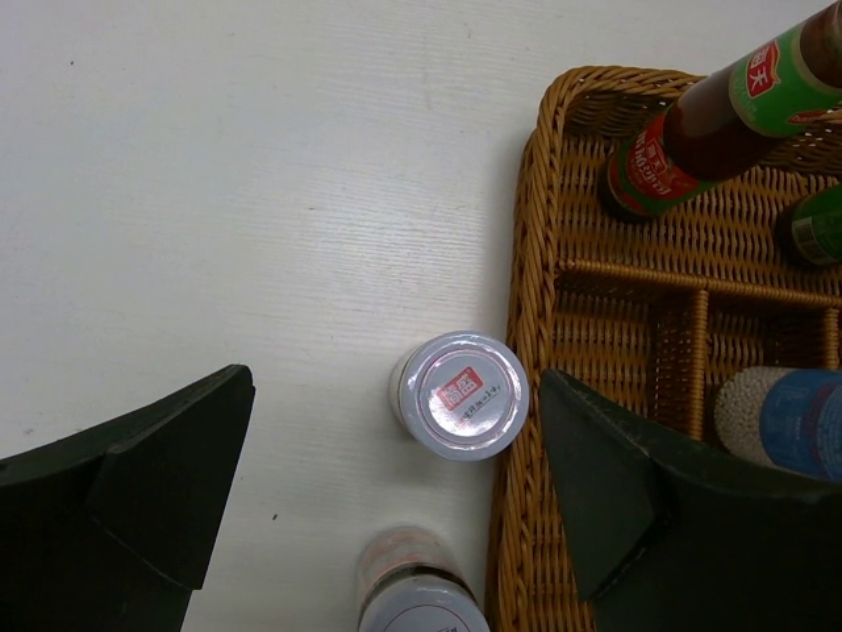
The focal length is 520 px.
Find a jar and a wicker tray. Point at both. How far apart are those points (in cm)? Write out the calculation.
Jar: pixel (461, 387), depth ≈ 24.2 cm
Wicker tray: pixel (655, 310), depth ≈ 34.2 cm
Gap across the image ≈ 14.5 cm
Depth gap = 34.2 − 24.2 = 10.0 cm
Distance = √(gap across the image² + depth gap²) = √(14.5² + 10.0²) = 17.6 cm
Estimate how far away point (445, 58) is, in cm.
36.2
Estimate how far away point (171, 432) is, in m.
0.102
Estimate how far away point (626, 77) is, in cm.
30.6
